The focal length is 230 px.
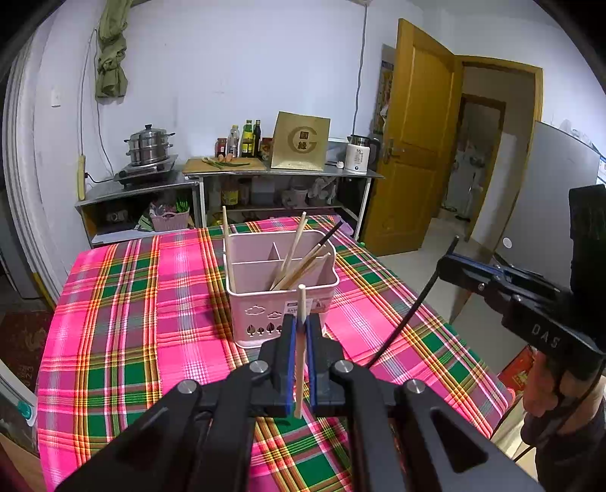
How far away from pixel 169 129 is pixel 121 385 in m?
1.489

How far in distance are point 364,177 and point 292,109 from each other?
694 mm

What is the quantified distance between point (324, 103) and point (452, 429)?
1782 mm

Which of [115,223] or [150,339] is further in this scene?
[115,223]

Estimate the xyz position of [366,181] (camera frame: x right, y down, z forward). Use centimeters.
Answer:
(41.9, -48.9, 135.8)

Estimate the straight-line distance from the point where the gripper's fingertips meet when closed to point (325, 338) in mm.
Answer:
36

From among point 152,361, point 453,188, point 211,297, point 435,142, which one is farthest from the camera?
point 453,188

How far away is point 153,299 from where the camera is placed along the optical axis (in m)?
0.364

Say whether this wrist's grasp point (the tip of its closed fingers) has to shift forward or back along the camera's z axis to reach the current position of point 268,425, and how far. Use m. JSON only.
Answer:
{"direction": "forward", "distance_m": 0.097}

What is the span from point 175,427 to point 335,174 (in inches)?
51.51

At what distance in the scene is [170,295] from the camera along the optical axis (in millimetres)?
383

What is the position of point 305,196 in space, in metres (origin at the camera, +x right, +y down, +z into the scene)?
(0.038, -0.447, 1.591)

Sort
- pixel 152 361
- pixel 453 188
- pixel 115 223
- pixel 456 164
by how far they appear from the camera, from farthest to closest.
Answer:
pixel 453 188, pixel 456 164, pixel 115 223, pixel 152 361

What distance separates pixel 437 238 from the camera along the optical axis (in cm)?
242.5

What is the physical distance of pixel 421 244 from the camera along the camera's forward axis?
211.4 cm

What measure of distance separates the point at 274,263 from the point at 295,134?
0.985m

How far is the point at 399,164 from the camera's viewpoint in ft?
4.712

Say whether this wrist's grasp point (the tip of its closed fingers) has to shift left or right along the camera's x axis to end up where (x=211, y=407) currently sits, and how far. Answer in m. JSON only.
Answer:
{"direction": "left", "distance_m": 0.028}

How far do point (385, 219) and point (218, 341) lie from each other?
1607 mm

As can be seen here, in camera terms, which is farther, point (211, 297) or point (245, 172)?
point (245, 172)

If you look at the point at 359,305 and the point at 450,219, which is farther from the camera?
the point at 450,219

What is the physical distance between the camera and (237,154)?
1.378 m

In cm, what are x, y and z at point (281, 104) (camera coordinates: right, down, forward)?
(-12.4, -104.7, 130.8)

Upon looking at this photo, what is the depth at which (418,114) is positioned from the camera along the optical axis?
4.096 feet

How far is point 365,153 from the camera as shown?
48.09 inches

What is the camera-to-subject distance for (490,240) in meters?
2.210

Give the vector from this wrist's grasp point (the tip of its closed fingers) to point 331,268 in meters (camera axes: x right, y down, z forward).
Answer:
(0.045, -0.023, 0.192)
